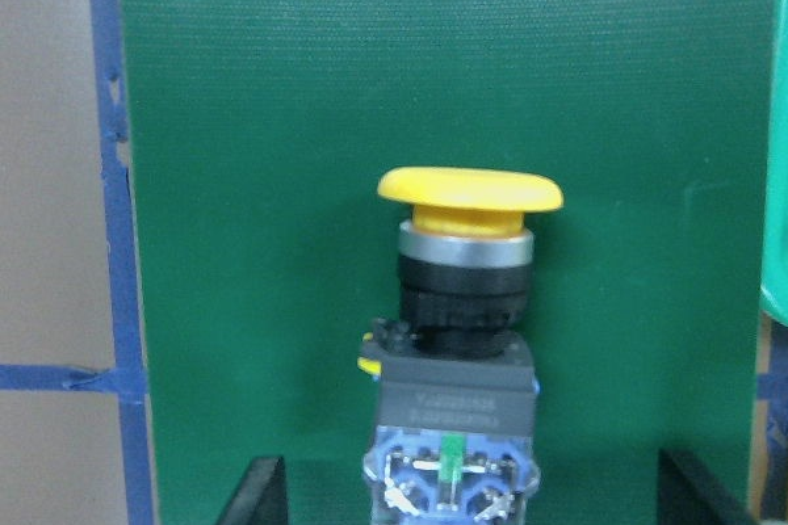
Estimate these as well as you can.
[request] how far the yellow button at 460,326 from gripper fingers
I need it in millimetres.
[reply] 58 millimetres
